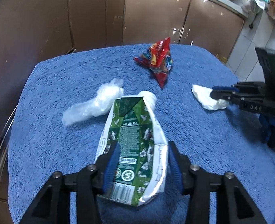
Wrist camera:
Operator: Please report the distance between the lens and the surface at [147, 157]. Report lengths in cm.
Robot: 10.3 cm
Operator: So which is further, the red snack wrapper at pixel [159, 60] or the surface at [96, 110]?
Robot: the red snack wrapper at pixel [159, 60]
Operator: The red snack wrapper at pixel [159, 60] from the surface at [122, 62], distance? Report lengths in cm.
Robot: 9.0 cm
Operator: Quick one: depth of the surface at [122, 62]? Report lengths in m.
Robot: 0.254 m
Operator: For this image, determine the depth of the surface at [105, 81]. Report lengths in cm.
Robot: 21.3 cm
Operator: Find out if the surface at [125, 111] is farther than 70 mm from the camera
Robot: yes
